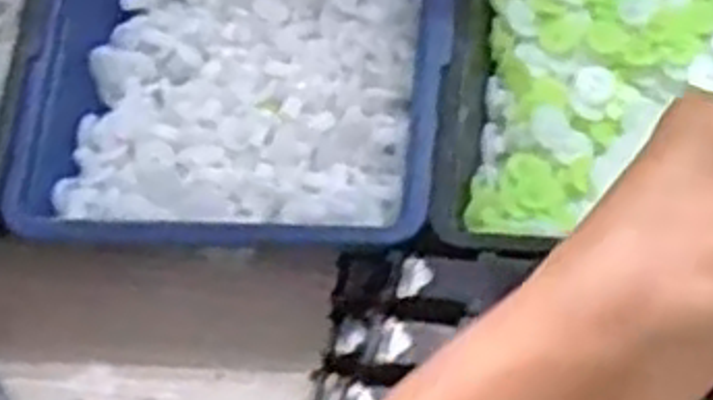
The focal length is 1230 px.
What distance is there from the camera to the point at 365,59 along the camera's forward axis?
46.1cm

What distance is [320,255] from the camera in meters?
0.455

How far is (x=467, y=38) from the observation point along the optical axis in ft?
1.442

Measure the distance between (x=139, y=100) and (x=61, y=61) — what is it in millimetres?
31

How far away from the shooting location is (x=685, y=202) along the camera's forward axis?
0.916ft

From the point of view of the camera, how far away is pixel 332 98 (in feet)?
1.492

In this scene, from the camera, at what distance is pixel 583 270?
10.99 inches

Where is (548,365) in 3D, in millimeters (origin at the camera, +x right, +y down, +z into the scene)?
(44, 38, 276)

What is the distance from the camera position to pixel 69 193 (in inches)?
17.63

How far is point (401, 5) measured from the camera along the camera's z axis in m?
0.476

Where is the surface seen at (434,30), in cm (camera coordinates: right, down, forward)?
(2.8, -6.1, 43.7)

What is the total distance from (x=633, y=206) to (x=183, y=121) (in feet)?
0.724

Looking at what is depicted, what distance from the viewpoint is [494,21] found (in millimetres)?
453

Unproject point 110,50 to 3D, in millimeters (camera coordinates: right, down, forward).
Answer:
(-90, -56, 475)
